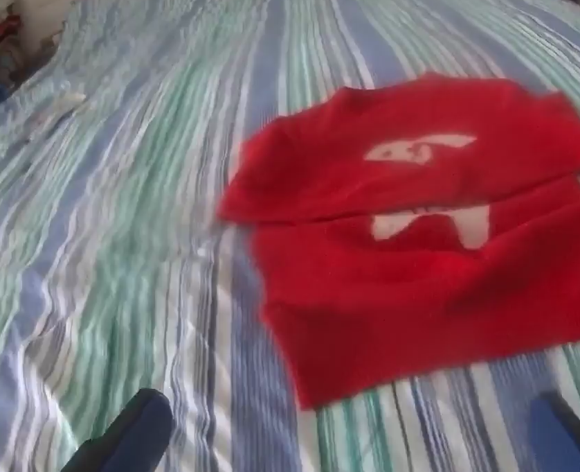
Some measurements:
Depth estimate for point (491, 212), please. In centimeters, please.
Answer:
~36.5 centimeters
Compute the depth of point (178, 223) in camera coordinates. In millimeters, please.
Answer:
~488 millimeters
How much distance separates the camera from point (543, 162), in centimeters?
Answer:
~41.0 centimeters
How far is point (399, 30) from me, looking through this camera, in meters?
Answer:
~0.740 meters
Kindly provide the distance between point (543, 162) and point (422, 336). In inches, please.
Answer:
~10.2 inches
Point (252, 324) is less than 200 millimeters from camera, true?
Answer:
no
